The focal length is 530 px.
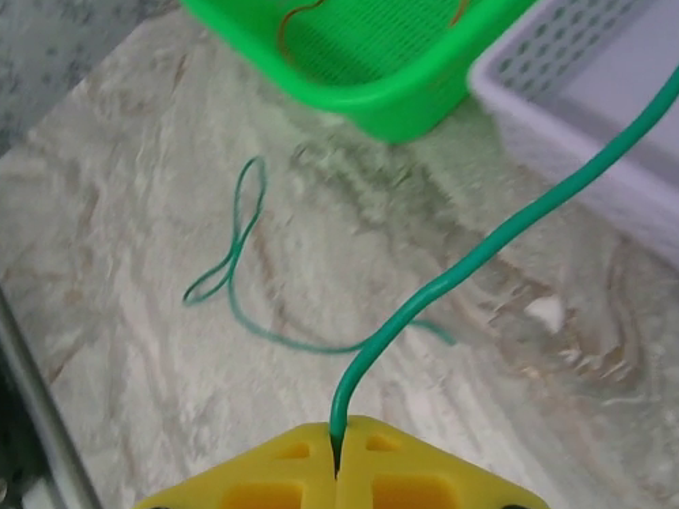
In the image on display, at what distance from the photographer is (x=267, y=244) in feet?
1.297

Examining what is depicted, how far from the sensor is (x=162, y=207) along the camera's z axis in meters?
0.450

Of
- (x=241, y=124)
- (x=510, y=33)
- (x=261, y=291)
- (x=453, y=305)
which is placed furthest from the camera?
(x=241, y=124)

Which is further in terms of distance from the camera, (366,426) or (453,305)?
(453,305)

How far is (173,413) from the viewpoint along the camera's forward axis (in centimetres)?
36.6

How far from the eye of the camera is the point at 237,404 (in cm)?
35.1

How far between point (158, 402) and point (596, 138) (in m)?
0.343

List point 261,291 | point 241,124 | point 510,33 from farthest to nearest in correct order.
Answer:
point 241,124, point 261,291, point 510,33

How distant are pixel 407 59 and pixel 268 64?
0.131 meters

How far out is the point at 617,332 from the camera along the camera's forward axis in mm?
290

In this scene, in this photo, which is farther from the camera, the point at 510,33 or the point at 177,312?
the point at 177,312

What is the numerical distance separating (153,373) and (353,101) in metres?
0.241

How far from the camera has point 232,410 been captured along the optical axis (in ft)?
1.153

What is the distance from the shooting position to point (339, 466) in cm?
7.5

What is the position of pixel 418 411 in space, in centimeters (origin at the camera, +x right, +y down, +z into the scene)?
(4.5, 9.1, 31.0)

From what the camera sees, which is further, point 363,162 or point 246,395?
point 363,162

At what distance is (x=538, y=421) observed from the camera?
0.939ft

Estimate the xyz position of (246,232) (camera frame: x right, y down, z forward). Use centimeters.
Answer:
(-7.1, -1.7, 40.6)

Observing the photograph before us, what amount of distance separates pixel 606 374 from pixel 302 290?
0.629 feet

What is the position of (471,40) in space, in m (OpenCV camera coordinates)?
(0.071, -0.116, 0.286)

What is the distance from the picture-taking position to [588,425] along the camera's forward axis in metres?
0.277

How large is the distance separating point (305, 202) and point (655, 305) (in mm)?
235

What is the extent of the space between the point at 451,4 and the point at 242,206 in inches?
9.06
